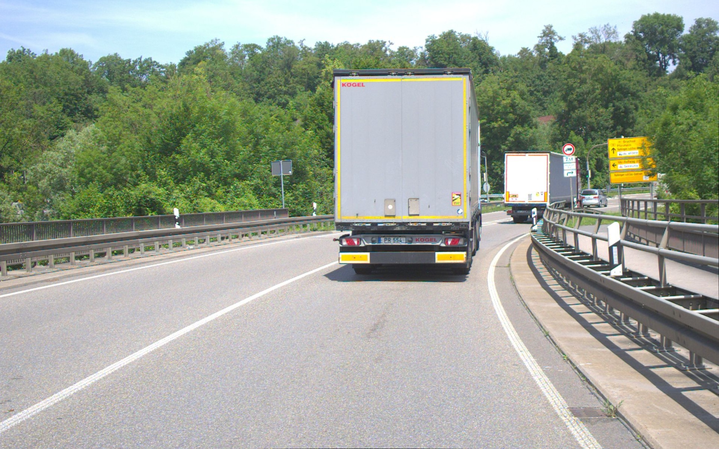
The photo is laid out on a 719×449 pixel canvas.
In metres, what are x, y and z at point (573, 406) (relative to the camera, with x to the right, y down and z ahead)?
(1.65, 1.41, 9.75)

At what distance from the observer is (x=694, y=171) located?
55218mm

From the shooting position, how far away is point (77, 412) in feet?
30.5

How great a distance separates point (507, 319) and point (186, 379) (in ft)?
20.8

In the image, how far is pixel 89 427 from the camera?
8781mm

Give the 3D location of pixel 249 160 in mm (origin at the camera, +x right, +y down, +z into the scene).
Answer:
(-4760, -2599, 56548)

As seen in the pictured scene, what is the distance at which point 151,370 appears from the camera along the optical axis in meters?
11.6

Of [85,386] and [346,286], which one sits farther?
[346,286]

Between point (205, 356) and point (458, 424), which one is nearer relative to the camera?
point (458, 424)

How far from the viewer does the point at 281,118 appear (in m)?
61.7

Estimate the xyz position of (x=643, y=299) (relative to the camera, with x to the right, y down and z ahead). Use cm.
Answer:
(254, 70, 1142)

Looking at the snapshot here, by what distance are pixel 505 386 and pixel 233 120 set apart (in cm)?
4634

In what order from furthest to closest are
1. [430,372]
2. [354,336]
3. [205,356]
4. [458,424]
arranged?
[354,336], [205,356], [430,372], [458,424]

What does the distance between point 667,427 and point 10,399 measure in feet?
16.3

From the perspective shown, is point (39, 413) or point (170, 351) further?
point (170, 351)

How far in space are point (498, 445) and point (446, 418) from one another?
117 cm

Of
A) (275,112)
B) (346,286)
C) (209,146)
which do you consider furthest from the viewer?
(275,112)

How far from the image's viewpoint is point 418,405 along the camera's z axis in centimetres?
974

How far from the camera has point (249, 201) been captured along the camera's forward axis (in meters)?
55.0

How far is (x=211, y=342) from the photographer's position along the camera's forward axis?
1398 centimetres

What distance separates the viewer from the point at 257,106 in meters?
60.1

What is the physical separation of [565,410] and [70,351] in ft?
18.5

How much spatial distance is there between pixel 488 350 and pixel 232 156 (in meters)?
43.3
